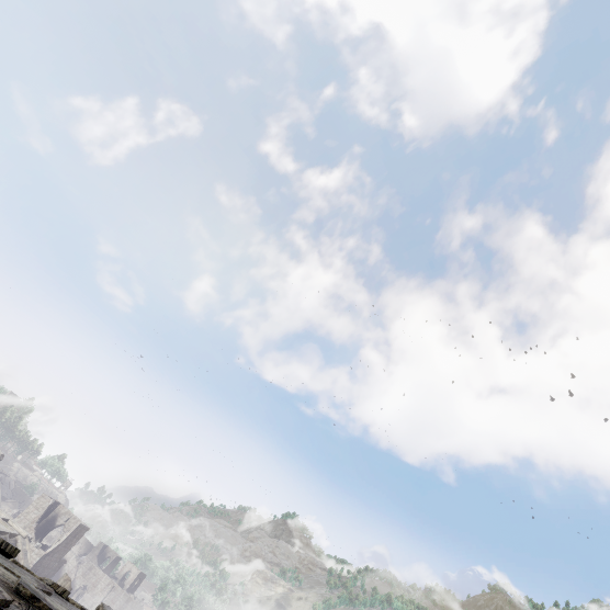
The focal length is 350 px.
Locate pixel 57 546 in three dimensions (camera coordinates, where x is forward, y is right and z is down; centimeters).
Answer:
(4463, -3033, 3008)

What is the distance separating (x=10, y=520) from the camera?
114 ft

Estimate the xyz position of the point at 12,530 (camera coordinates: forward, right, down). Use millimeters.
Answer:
(32414, -25877, 20212)

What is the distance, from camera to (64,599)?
7.83 metres

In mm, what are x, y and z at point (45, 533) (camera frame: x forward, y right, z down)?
(48405, -34433, 30777)

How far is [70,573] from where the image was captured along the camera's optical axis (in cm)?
6430

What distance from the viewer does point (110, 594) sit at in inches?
2768

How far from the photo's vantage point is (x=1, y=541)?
7255mm

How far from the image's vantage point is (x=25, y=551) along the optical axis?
33.3 meters

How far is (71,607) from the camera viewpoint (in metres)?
7.72

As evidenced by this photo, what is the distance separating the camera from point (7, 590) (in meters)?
6.15

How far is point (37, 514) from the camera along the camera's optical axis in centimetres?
4523
